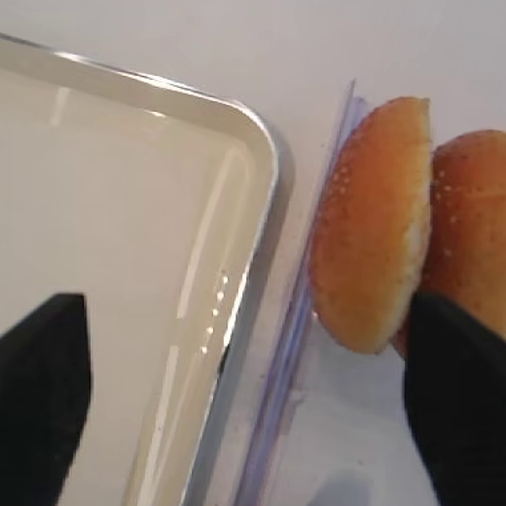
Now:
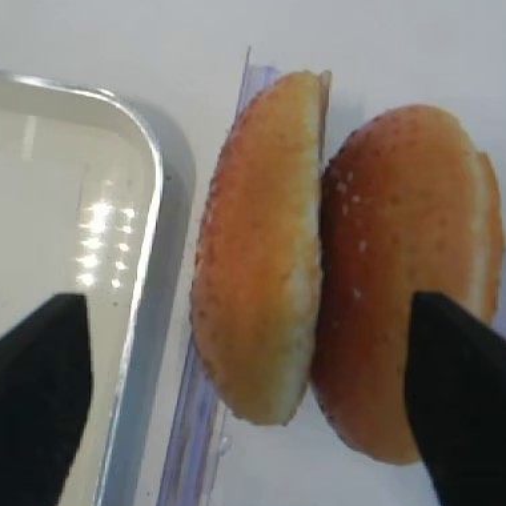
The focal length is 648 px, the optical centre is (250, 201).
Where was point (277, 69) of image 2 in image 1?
[367, 101]
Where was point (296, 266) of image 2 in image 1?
[412, 221]
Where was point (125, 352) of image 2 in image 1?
[234, 307]
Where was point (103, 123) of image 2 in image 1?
[229, 128]
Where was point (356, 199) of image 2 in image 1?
[447, 188]
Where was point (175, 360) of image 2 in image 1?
[266, 323]
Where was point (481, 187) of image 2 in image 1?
out of view
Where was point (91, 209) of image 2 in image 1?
[211, 195]
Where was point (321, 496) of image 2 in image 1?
[376, 446]
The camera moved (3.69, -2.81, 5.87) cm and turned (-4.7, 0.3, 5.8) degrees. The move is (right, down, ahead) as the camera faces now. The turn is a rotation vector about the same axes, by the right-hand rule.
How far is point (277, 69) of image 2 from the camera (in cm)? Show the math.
In image 1: (367, 101)
Lens distortion: small
With the camera's turn undone = (367, 101) rotated by (4.7, -0.3, -5.8) degrees = (352, 35)
Shift in x = 352 − 277 = 75 px
Pixels from centre = 352 − 250 = 102 px
Depth = (focal length × move right − pixels from centre × move ahead) / shift = (648 × 3.69 − 102 × 5.87) / 75 = (2391.12 − 598.74) / 75 = 1792.38 / 75 = 23.9 cm
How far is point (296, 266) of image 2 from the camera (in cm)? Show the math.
In image 1: (412, 221)
Lens distortion: small
With the camera's turn undone = (412, 221) rotated by (4.7, -0.3, -5.8) degrees = (407, 152)
Shift in y = 152 − 266 = -114 px
Pixels from centre = 152 − 201 = -49 px
Depth = (focal length × move down − pixels from centre × move ahead) / shift = (648 × (-2.81) − (-49) × 5.87) / (-114) = (-1820.88 − (-287.63)) / (-114) = -1533.25 / (-114) = 13.4 cm
